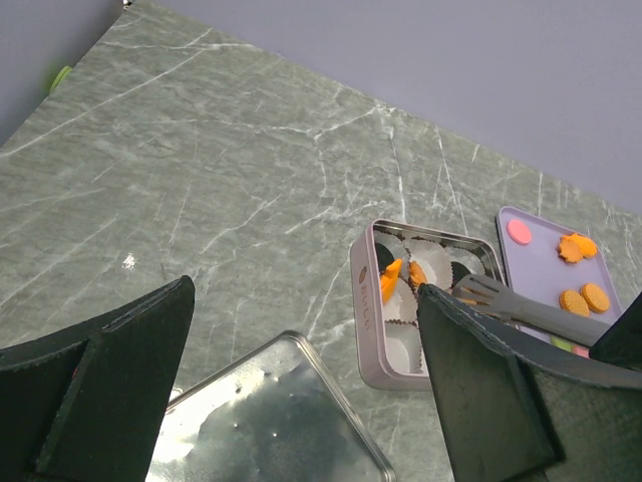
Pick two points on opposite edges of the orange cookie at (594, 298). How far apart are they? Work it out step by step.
Physical span ≈ 4.9 cm
Opposite edges: (583, 286), (606, 310)
Span in the image = √((606 − 583)² + (310 − 286)²) = 33 px
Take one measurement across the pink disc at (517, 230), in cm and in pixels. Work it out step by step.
Physical span ≈ 4.4 cm
Opposite edges: (509, 222), (529, 242)
Span in the image = √((529 − 509)² + (242 − 222)²) = 28 px
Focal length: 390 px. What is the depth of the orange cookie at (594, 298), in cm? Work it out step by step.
Distance from the camera = focal length × physical span / span in the image = 390 × 4.9 / 33 = 57.9 cm
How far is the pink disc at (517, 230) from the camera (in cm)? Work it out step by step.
Distance from the camera = focal length × physical span / span in the image = 390 × 4.4 / 28 = 61.3 cm
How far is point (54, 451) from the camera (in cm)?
7.3
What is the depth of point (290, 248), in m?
0.47
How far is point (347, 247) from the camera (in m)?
0.50
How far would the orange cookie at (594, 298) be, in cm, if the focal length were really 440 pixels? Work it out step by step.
Distance from the camera = focal length × physical span / span in the image = 440 × 4.9 / 33 = 65.3 cm
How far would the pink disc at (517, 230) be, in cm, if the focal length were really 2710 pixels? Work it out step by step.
Distance from the camera = focal length × physical span / span in the image = 2710 × 4.4 / 28 = 425.9 cm
